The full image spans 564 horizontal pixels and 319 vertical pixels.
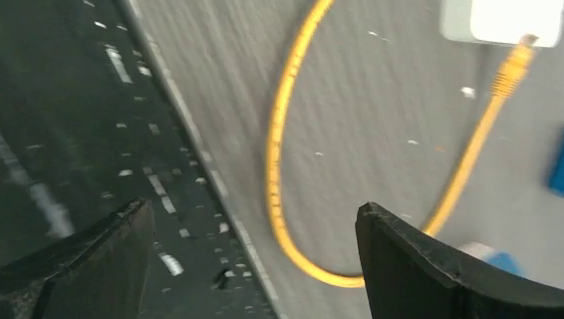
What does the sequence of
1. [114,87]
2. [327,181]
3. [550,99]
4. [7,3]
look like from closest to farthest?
[7,3] < [114,87] < [327,181] < [550,99]

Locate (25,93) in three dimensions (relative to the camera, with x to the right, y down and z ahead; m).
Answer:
(-0.088, -0.023, 0.143)

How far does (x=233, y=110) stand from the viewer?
196 millimetres

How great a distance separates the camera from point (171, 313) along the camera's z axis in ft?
0.644

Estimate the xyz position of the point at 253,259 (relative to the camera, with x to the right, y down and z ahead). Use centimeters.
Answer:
(-1.5, 5.1, 22.0)

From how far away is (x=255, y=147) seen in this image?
20.7 cm

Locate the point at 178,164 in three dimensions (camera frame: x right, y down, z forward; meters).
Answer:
(-0.045, 0.002, 0.184)

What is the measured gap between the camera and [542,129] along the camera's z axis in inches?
14.95

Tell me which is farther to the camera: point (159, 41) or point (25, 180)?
point (159, 41)

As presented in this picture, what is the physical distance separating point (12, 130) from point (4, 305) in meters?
0.102

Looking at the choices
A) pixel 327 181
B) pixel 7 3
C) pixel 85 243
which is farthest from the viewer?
pixel 327 181

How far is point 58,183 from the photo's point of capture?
0.156 m

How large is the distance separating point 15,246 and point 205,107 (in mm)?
91

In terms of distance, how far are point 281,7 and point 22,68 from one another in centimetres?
11.2

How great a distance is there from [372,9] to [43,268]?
20.5 centimetres

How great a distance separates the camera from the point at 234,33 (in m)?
0.188

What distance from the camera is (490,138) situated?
1.086 feet

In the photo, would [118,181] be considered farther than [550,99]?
No

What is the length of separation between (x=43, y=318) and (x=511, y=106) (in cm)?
35.3

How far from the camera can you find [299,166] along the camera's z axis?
0.225 meters

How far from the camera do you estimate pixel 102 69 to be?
0.158m

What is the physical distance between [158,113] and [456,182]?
22.3 cm

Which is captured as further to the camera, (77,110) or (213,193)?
(213,193)
